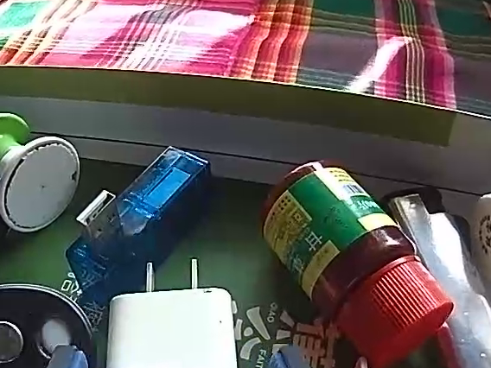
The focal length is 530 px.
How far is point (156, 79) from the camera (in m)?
0.185
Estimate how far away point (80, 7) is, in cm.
30.7
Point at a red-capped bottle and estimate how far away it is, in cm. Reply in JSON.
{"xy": [341, 254], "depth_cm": 13.1}
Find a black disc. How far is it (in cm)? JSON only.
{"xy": [4, 340], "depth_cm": 13.4}
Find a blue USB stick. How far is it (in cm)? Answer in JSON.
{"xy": [151, 215], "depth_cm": 15.7}
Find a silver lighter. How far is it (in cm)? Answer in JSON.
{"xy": [471, 323], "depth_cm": 13.2}
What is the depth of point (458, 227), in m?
0.164
